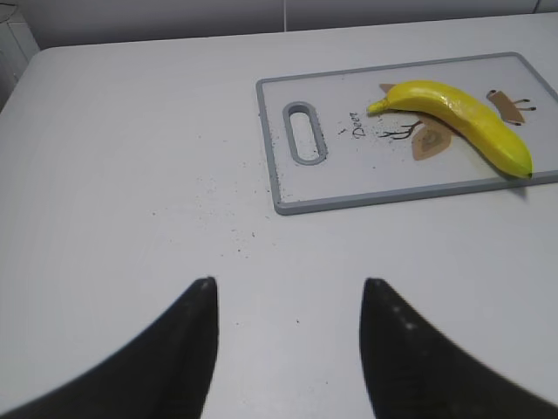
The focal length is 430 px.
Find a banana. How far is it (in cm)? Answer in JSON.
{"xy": [467, 122], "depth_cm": 46.6}
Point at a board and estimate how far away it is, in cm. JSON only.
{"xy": [270, 149], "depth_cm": 48.7}
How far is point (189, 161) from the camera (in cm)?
48.4
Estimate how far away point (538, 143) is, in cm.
47.8
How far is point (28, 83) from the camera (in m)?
0.592
